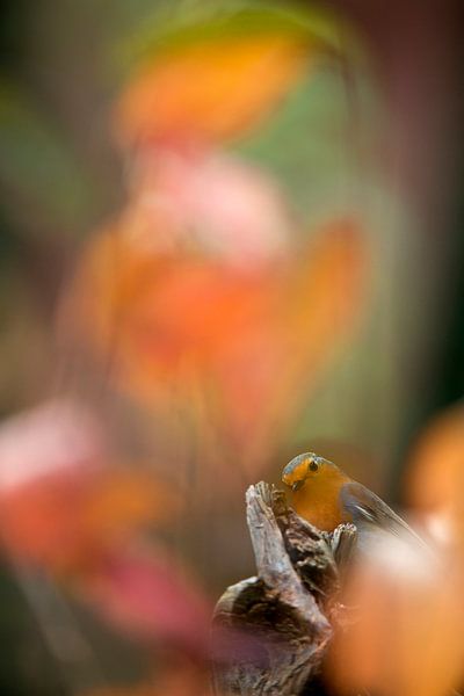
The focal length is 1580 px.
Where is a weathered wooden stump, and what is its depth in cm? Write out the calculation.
Pixel: (280, 603)
Opposite edges: (259, 694), (301, 517)
Apparent span = sqrt((301 - 259)^2 + (694 - 517)^2) = 182 px
Actual span ≈ 14.2 cm
Depth = focal length * actual span / apparent span = 1580 * 14.2 / 182 = 123.3 cm
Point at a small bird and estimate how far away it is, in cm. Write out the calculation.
Pixel: (339, 499)
Opposite edges: (283, 470), (423, 544)
Apparent span = sqrt((423 - 283)^2 + (544 - 470)^2) = 158 px
Actual span ≈ 13.1 cm
Depth = focal length * actual span / apparent span = 1580 * 13.1 / 158 = 131.0 cm
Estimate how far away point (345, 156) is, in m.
1.781
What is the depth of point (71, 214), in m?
1.728
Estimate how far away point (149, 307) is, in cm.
146.5
